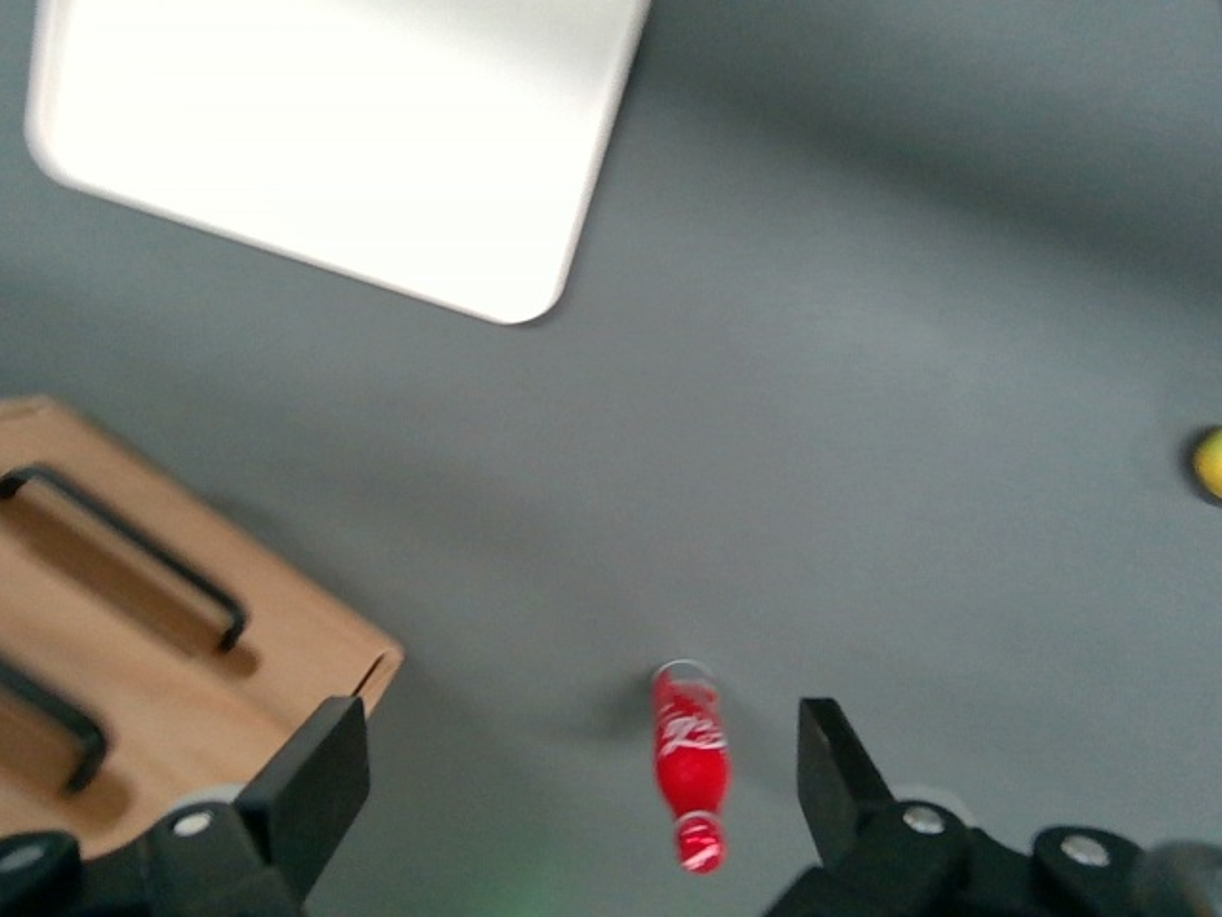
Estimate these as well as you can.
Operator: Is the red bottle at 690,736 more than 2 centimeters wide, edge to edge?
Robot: Yep
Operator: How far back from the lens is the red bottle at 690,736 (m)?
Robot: Maybe 0.510 meters.
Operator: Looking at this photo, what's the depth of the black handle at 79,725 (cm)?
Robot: It's roughly 35.2 centimeters from the lens.
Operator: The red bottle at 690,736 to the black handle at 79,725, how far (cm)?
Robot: It's about 35.4 centimeters.
